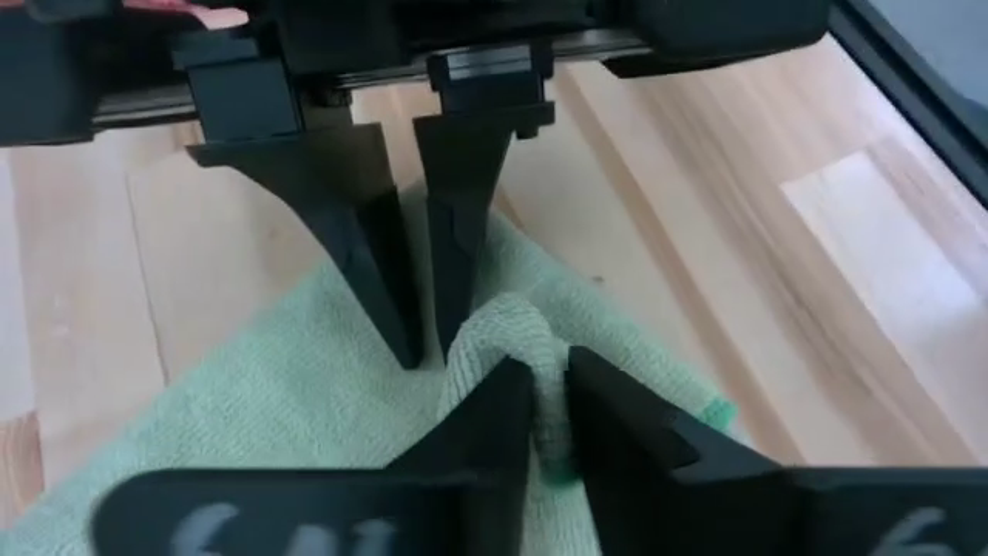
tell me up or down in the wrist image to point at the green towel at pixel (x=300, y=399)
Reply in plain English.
In the camera picture, the vertical way to aim at the green towel is down.
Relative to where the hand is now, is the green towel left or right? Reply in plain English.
The green towel lies to the gripper's left.
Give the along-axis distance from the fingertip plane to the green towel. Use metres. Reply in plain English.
The green towel lies ahead of the gripper tips, along the gripper axis, by 0.040m.
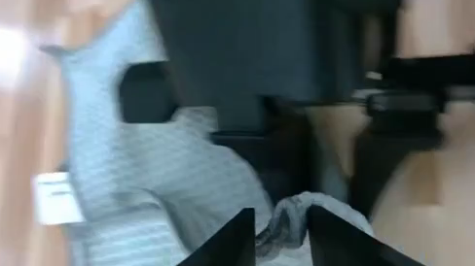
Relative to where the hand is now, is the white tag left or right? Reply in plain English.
The white tag lies to the gripper's left.
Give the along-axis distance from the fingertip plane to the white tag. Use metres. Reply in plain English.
The white tag lies ahead of the gripper tips, along the gripper axis, by 0.102m.
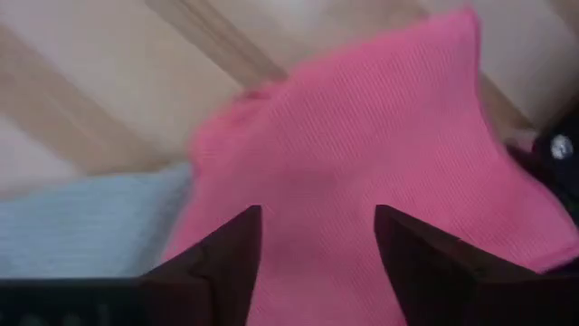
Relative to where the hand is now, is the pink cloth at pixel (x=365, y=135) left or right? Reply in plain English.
The pink cloth lies to the gripper's right.
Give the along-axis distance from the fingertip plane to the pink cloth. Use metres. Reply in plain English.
The pink cloth lies ahead of the gripper tips, along the gripper axis, by 0.030m.
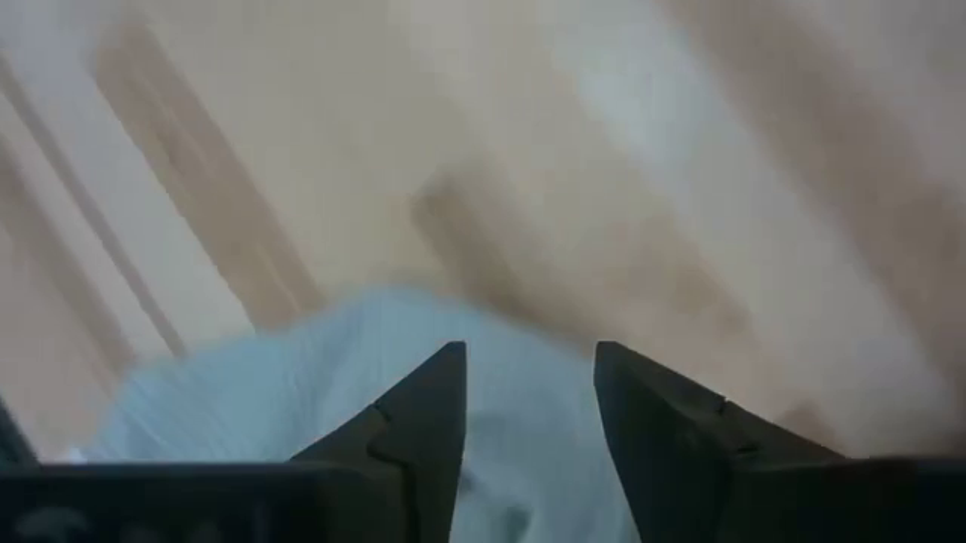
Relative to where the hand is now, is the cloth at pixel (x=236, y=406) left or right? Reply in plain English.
The cloth lies to the gripper's left.
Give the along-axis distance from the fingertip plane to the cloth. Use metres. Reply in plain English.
The cloth lies ahead of the gripper tips, along the gripper axis, by 0.090m.
